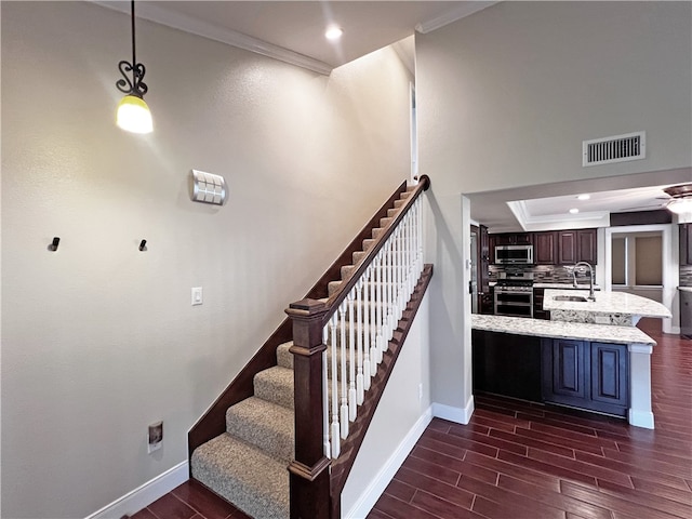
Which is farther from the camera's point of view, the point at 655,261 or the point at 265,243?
the point at 655,261

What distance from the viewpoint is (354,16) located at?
8.02 ft

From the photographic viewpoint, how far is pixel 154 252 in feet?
6.50

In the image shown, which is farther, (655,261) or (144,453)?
(655,261)

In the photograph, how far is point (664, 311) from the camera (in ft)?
10.4

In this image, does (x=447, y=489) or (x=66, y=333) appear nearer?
(x=66, y=333)

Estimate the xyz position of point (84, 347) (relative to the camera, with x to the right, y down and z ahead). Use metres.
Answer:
(-1.41, 0.48, 1.71)

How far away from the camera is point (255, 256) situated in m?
2.60

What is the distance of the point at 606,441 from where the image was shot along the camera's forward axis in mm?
2502

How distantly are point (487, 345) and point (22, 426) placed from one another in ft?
11.8

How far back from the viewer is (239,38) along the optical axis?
246 centimetres

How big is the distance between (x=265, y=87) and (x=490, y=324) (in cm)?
320

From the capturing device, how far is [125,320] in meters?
1.86

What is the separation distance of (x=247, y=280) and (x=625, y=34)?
3184 millimetres

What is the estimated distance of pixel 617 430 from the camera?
8.71ft

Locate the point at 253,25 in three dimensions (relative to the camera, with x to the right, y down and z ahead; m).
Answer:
(-0.70, -1.76, 2.38)

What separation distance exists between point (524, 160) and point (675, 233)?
5.60 meters

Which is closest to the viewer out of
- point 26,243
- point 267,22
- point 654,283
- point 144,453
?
point 26,243

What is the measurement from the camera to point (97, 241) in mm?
1745

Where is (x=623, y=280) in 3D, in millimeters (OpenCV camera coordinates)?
(6554, 498, 7465)

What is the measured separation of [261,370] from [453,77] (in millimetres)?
3037

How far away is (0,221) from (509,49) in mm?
3436

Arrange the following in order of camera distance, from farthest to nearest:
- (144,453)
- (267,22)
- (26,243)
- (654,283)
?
1. (654,283)
2. (267,22)
3. (144,453)
4. (26,243)
